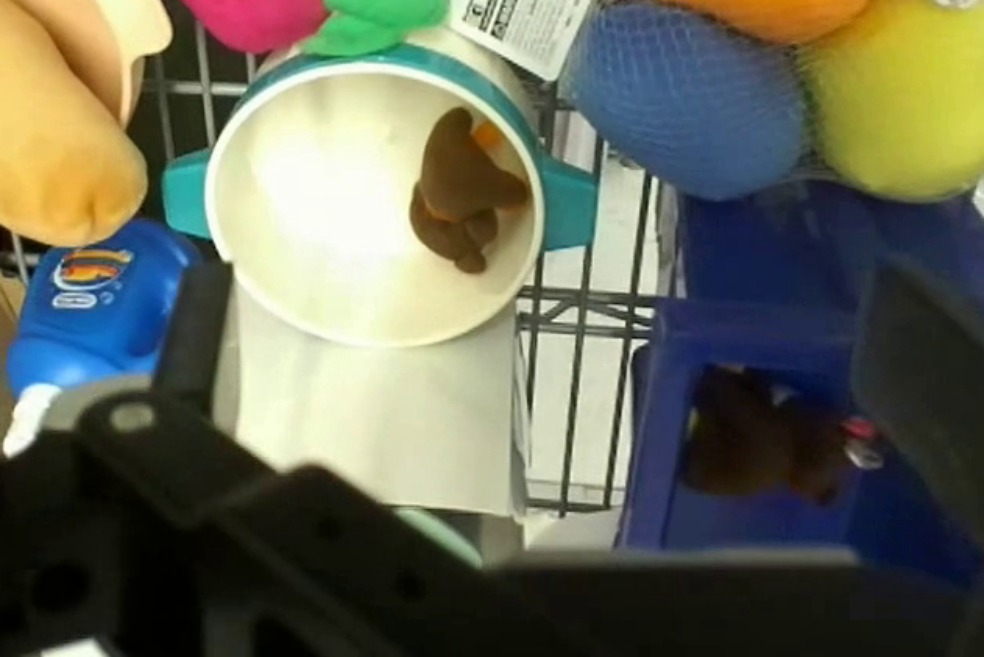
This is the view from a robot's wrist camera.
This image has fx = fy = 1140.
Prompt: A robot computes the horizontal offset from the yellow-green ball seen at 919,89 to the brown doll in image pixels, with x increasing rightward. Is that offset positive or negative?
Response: negative

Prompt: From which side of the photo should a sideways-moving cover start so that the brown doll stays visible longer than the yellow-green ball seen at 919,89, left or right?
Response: right

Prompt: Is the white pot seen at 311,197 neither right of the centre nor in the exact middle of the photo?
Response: yes

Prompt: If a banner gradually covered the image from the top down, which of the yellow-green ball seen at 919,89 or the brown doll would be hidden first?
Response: the yellow-green ball

